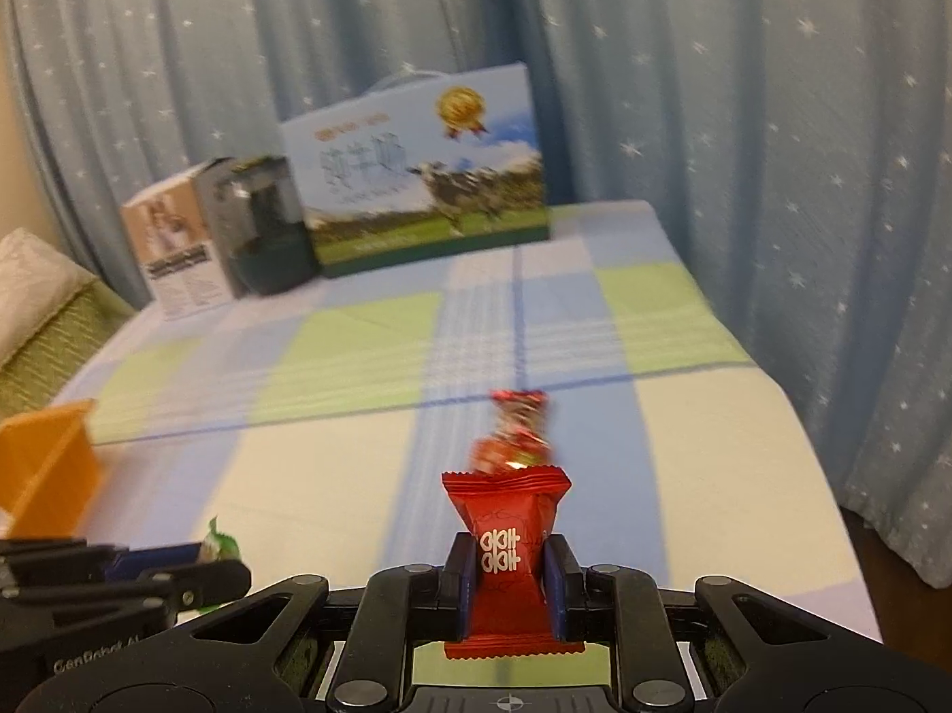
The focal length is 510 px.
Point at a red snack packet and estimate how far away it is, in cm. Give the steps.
Location: (508, 514)
Edge pixels: (504, 474), (514, 654)
Apparent size = √((514 − 504)² + (654 − 474)²) = 180 px
True size ≈ 5.3 cm
Distance from the camera = focal length × true size / apparent size = 510 × 5.3 / 180 = 15.0 cm
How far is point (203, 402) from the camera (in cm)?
41.3
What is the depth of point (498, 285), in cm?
47.4
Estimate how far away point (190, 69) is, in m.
0.689
